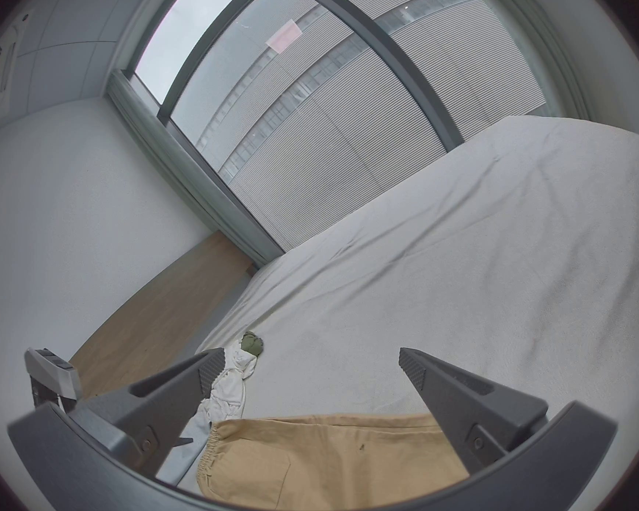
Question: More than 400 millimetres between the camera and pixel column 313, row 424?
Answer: no

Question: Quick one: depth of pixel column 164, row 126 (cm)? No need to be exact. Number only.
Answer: 105

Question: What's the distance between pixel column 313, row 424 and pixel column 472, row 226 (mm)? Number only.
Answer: 468

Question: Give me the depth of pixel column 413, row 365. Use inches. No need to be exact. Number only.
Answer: 3

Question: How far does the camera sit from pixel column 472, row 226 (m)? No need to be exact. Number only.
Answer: 0.34

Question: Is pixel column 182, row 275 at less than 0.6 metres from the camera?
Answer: no

